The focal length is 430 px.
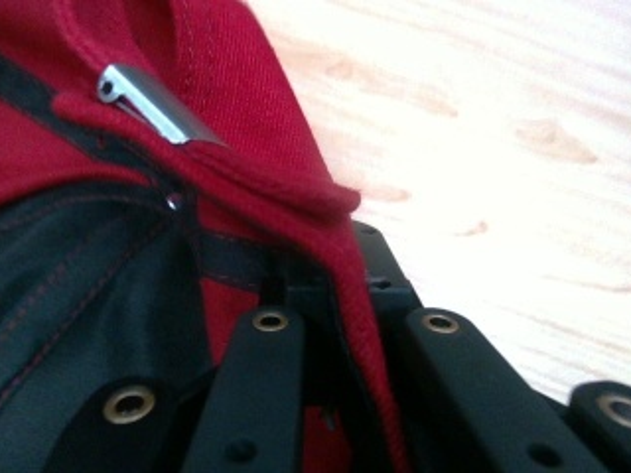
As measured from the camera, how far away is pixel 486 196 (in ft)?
0.606

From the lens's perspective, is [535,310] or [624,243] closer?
[535,310]

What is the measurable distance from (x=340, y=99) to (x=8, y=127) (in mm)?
136

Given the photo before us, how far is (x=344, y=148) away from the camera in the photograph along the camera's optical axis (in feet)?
0.596

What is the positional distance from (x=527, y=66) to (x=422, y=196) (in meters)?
0.120

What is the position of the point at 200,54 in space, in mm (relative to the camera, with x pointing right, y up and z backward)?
(-35, 56, -128)

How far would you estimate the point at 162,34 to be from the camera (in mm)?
155

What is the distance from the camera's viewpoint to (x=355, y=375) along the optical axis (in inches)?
2.97

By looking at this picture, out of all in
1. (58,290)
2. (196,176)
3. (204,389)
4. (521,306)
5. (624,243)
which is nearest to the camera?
(204,389)

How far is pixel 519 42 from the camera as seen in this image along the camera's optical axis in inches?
9.78

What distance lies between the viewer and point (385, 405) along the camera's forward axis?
7.2cm

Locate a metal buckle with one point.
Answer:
(156, 107)

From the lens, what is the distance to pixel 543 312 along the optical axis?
162 millimetres

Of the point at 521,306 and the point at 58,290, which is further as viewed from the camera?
the point at 521,306

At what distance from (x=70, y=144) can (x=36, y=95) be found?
0.025 m

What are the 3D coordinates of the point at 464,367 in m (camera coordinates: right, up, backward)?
(0.022, -0.019, -0.065)

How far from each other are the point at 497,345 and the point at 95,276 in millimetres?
134

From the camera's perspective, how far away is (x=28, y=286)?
0.369ft
